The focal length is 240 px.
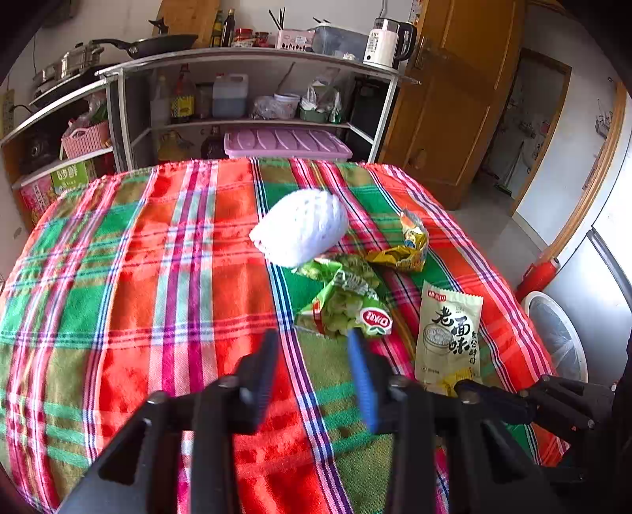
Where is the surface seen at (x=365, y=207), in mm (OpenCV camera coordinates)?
(61, -73, 266)

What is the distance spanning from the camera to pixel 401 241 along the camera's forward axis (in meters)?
0.234

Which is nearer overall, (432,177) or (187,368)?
(187,368)

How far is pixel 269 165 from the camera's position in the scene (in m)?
0.286

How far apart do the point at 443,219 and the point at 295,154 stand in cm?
74.0

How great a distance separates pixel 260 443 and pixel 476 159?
1.743 metres

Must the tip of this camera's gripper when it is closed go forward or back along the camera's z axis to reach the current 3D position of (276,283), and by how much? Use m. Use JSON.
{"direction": "forward", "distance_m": 0.040}

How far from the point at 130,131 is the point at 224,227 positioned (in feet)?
2.791

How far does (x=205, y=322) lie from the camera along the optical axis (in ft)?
0.460

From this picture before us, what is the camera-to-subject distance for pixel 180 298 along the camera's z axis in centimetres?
14.7

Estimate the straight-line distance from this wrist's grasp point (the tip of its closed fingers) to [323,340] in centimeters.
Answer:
2.1

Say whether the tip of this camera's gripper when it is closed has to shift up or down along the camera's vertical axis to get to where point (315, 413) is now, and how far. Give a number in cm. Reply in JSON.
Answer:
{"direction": "down", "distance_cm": 4.1}

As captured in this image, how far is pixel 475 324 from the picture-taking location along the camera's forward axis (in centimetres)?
15.0

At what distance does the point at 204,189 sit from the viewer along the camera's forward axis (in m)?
0.233

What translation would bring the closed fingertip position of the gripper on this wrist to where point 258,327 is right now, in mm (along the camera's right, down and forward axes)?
(-33, 0, 15)

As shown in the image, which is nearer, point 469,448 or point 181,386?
point 469,448

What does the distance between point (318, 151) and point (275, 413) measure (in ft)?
3.150

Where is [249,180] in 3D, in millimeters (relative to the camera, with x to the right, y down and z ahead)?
(-69, -101, 249)

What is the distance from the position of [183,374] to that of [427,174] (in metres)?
1.448

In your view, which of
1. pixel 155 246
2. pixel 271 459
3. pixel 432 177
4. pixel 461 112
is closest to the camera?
pixel 271 459

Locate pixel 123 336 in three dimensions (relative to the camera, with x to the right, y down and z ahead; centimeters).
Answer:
(-12.3, 4.2, 11.9)

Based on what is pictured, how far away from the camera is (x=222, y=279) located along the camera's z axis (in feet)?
0.537

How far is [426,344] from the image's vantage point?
15.3 centimetres

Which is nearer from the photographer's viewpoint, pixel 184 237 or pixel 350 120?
pixel 184 237

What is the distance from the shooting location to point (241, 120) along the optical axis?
896 millimetres

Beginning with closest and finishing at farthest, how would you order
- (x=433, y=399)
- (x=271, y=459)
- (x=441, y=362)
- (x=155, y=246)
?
(x=433, y=399) < (x=271, y=459) < (x=441, y=362) < (x=155, y=246)

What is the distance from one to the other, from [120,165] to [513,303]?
43.22 inches
